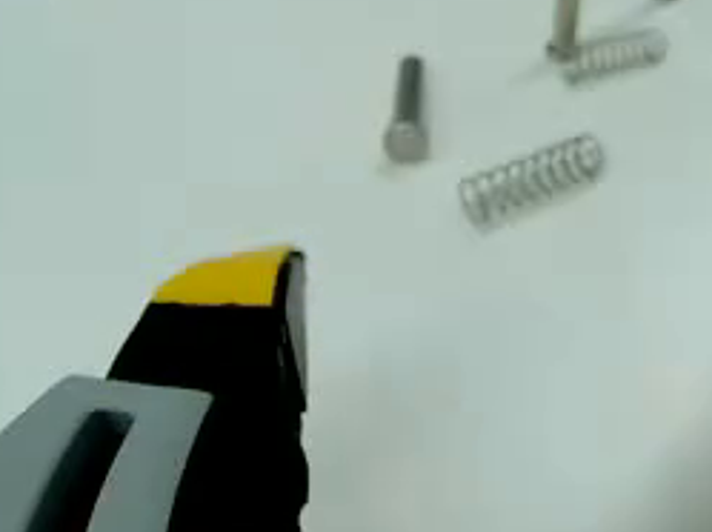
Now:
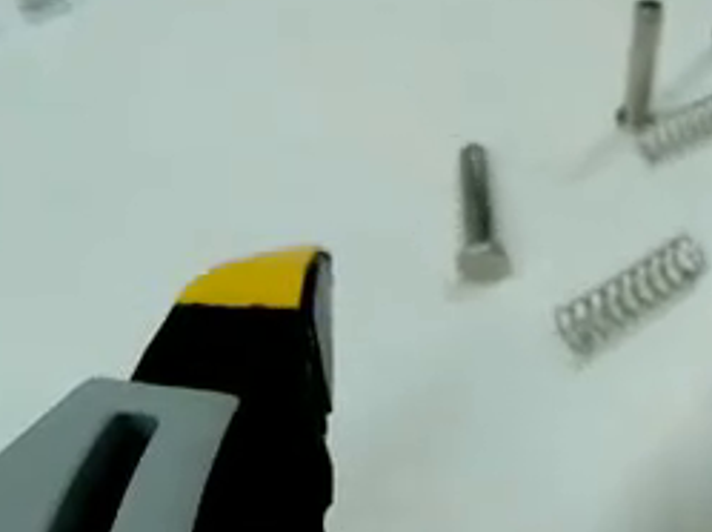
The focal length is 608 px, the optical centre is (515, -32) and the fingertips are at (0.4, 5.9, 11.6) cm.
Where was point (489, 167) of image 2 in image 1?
[423, 75]
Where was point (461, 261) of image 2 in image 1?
[387, 140]
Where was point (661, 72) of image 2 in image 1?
[587, 8]
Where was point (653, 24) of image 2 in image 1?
out of view
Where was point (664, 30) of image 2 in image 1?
out of view
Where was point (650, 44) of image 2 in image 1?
out of view
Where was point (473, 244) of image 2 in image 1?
[398, 123]
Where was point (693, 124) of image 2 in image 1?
[615, 58]
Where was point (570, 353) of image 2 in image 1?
[471, 223]
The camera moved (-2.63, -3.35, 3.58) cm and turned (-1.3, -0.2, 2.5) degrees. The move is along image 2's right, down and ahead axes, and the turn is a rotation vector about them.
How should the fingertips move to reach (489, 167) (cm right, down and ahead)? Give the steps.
In image 1: (423, 75)
Lens distortion: small
Corrected for the turn = (423, 75) rotated by (1.3, 0.2, -2.5) degrees = (430, 65)
Parallax in y = 65 - 167 = -102 px
Pixels from centre = 65 - (-32) = 97 px
Depth = (focal length * move down - pixels from centre * move ahead) / parallax = (608 * (-3.35) - 97 * 3.58) / (-102) = (-2036.8 - 347.26) / (-102) = -2384.06 / (-102) = 23.4 cm
Right of the camera ~ -1.0 cm
Down from the camera ~ 8.0 cm
From the fingertips = (right, down, depth) - fingertips = (-1.0, 8.0, 23.4) - (0.4, 5.9, 11.6) = (-1.4, 2.1, 11.8) cm
Between the fingers? no
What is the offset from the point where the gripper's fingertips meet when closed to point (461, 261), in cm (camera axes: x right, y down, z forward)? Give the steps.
In image 1: (387, 140)
Lens distortion: too large to triangulate
Depth by eye ~ 16.9 cm
Right of the camera ~ -1.6 cm
Down from the camera ~ 8.9 cm
From the fingertips = (right, down, depth) - fingertips = (-1.6, 8.9, 16.9) - (0.4, 5.9, 11.6) = (-2.0, 3.0, 5.3) cm
Between the fingers? no
